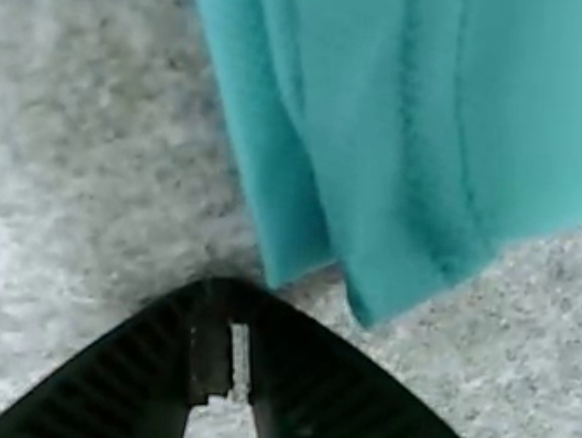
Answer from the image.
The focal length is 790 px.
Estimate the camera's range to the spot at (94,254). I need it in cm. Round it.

The spot at (94,254) sits about 11 centimetres away.

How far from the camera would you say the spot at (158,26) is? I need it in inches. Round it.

Looks like 4 inches.

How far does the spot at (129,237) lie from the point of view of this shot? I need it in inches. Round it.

Roughly 4 inches from the viewpoint.

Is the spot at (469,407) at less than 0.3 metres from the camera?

Yes.

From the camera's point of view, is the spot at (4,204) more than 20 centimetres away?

No.

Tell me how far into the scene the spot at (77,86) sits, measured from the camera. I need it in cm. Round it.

Estimated at 9 centimetres.

